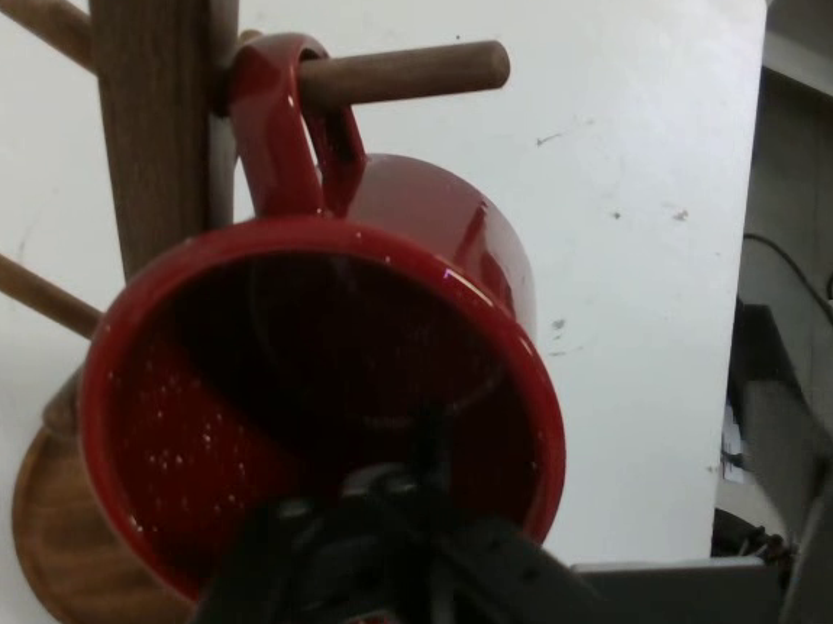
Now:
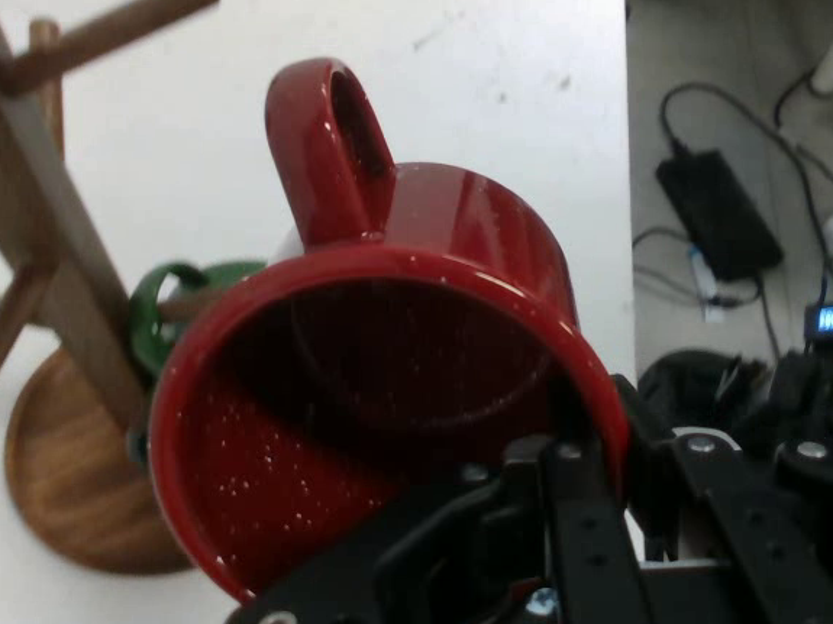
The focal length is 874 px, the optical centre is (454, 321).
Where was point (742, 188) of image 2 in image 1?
[785, 351]
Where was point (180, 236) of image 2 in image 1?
hidden
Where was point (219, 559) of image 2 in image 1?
moved
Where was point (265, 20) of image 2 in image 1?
hidden
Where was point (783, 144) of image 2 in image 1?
[830, 315]
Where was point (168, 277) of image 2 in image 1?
hidden
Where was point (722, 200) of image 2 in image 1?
[763, 357]
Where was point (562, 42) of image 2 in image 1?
[685, 174]
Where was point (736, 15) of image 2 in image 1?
[807, 179]
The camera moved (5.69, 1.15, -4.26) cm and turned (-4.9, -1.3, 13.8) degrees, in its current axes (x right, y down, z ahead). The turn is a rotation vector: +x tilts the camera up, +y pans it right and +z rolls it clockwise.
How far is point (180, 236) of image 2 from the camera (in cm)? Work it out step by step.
In image 1: hidden, so can't triangulate
Estimated depth: about 50.2 cm
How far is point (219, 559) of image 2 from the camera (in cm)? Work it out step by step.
In image 1: it moved, so can't triangulate
Estimated depth: about 17.9 cm
